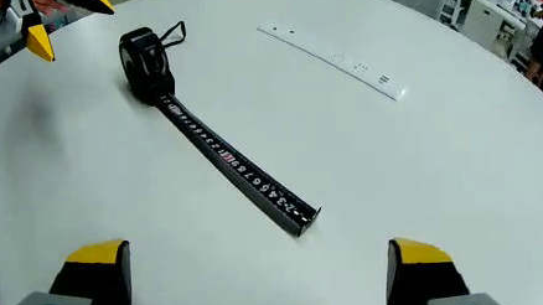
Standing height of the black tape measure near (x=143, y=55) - 0.08 meters
